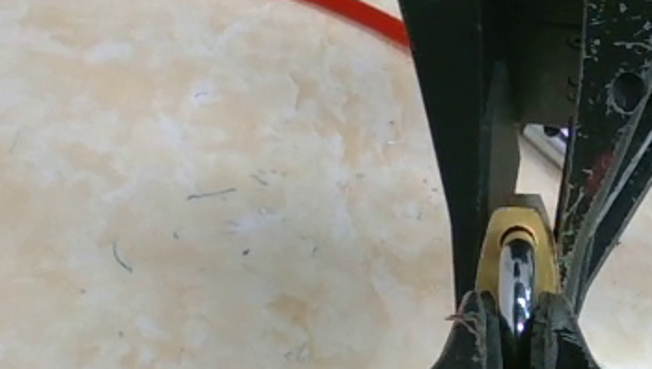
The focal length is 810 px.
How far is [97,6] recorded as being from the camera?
1.682 ft

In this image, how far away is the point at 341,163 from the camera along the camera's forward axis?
46.6cm

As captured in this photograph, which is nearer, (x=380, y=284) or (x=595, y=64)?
(x=595, y=64)

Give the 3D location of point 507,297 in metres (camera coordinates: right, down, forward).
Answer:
(0.031, 0.019, 0.135)

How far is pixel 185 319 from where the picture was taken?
0.41 meters

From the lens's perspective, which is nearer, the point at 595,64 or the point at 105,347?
the point at 595,64

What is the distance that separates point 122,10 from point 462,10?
14.50 inches

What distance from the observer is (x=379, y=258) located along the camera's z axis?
43.4cm

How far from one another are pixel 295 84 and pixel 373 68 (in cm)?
5.0

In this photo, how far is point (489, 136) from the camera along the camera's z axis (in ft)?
0.64

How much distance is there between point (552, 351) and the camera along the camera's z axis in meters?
0.11

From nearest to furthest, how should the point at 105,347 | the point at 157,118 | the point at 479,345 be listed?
1. the point at 479,345
2. the point at 105,347
3. the point at 157,118

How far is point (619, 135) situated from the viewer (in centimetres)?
17.9

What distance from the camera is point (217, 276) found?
1.390ft

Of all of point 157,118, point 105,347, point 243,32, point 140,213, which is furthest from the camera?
point 243,32

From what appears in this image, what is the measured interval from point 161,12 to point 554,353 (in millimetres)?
445

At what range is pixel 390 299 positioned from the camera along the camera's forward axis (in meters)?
0.42

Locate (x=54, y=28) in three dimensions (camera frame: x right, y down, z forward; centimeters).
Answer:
(-14.6, -8.7, 50.2)

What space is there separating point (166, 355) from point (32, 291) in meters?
0.07

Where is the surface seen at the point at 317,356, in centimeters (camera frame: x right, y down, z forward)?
(-0.3, 8.4, 40.3)

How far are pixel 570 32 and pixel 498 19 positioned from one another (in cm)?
2.0

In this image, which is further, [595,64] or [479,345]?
[595,64]

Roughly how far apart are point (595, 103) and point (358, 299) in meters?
0.26
